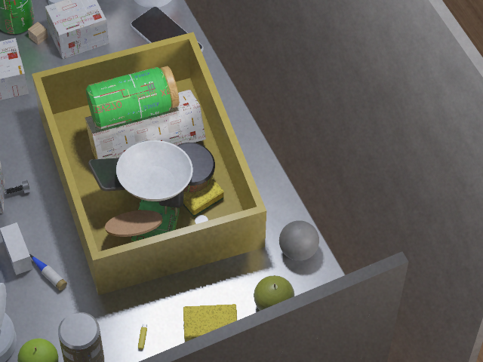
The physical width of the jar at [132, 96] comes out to 0.08 m.
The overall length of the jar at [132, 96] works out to 0.15 m.
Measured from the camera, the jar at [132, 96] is 2.50 m away.
